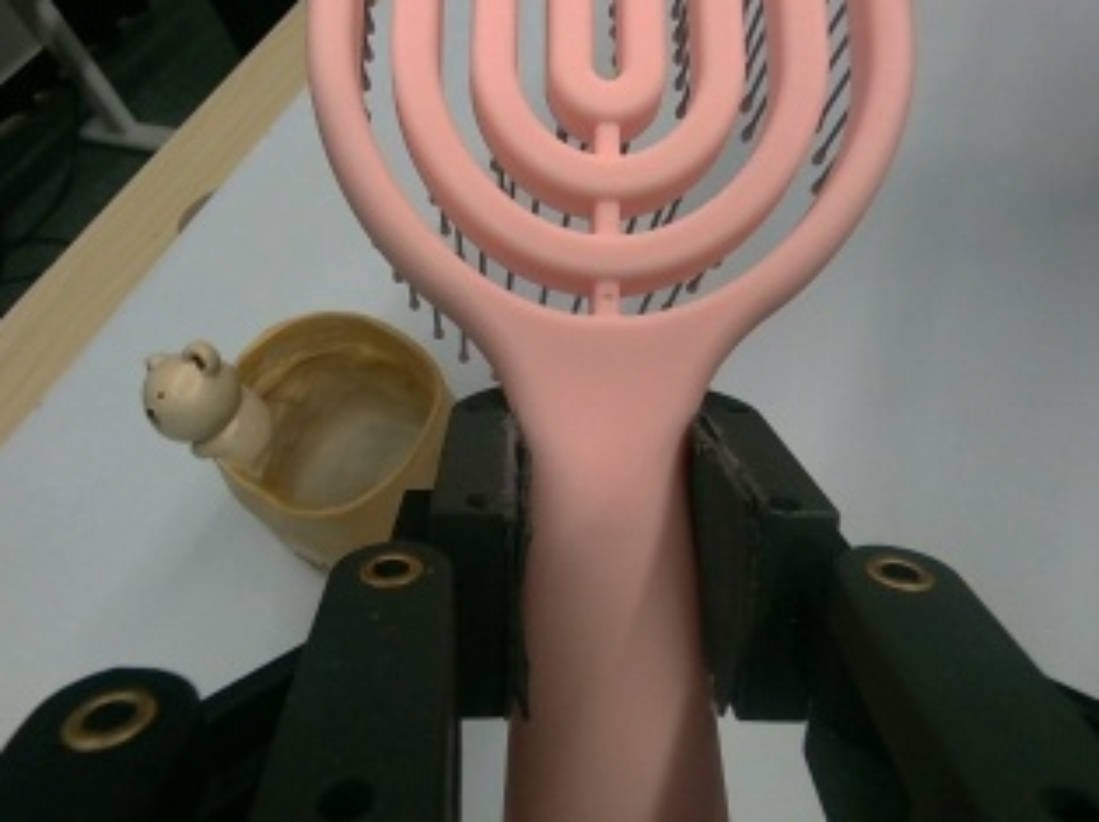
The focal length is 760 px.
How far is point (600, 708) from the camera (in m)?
0.075
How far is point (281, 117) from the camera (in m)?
0.454
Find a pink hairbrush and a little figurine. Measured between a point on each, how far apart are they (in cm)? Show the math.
Pink hairbrush: at (561, 260), depth ≈ 8.3 cm
Little figurine: at (208, 411), depth ≈ 21.1 cm
Offset across the image ≈ 9.5 cm
Depth offset = 21.1 − 8.3 = 12.8 cm
Distance = √(offset across the image² + depth offset²) = √(9.5² + 12.8²) = 15.9 cm
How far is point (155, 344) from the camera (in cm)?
36.5
